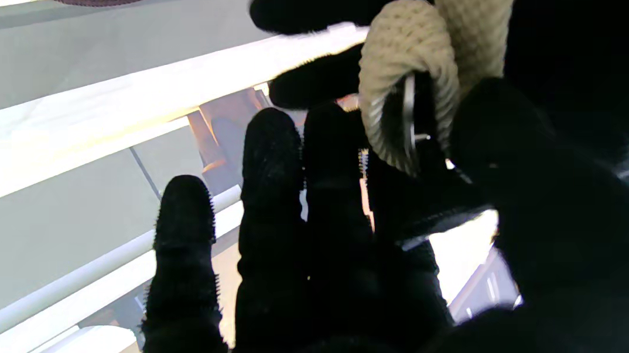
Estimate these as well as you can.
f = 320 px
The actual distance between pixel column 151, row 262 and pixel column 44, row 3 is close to 272 mm.
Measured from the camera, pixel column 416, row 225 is 118 mm away.
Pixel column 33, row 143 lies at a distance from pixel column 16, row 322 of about 159 mm.
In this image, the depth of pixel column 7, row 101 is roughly 294 mm.
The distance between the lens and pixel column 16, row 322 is 290 mm.
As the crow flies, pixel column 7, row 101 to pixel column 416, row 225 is 368 mm.
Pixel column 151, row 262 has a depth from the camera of 346 mm.
